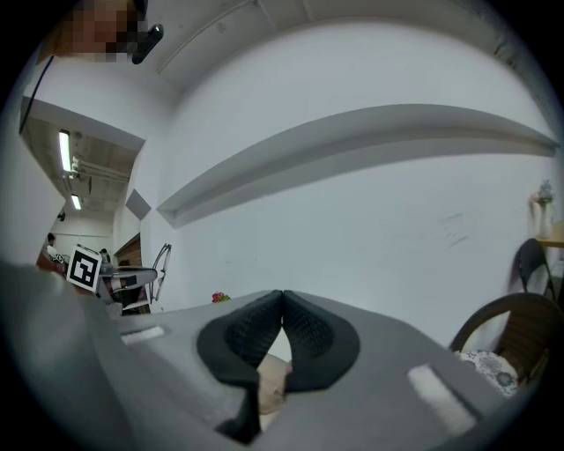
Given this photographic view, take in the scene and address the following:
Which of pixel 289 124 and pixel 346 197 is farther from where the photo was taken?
pixel 346 197

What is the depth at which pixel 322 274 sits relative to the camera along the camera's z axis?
0.503 meters

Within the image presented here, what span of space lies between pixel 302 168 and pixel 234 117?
1.448 feet

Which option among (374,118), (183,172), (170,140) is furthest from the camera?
(170,140)

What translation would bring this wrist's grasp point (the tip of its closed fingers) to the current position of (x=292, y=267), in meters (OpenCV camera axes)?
(0.048, 0.129, 0.445)

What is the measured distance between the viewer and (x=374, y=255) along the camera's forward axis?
1.438 ft

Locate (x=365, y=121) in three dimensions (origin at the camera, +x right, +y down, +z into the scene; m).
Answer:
(0.319, -0.401, 0.386)

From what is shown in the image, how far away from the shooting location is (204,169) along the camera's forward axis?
575 millimetres

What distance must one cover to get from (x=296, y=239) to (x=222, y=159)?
0.481m

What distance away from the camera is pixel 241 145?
49.6 centimetres

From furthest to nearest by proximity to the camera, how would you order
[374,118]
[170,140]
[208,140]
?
[170,140], [208,140], [374,118]

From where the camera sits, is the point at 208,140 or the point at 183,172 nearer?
the point at 208,140

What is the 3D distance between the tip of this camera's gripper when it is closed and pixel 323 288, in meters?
0.474

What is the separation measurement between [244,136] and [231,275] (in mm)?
686

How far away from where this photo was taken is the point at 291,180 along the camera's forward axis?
0.583 metres

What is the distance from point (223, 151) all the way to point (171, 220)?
807 millimetres

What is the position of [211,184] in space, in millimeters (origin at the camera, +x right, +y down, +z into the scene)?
(-416, -235, 703)

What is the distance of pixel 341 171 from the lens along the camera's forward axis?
50.5cm

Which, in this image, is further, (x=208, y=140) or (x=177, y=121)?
(x=177, y=121)

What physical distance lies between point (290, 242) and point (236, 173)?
454 millimetres

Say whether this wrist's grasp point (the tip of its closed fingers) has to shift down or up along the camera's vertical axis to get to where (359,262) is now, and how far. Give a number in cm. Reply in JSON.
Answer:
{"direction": "down", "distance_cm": 9.0}

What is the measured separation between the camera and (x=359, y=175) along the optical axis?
1.569ft

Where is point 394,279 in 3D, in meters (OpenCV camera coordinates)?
(0.430, 0.211, 0.400)

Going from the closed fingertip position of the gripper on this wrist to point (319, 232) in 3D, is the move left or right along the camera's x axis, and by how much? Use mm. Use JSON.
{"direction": "right", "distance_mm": 156}

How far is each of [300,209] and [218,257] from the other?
1.771ft

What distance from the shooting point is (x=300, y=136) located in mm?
464

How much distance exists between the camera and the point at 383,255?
0.425 meters
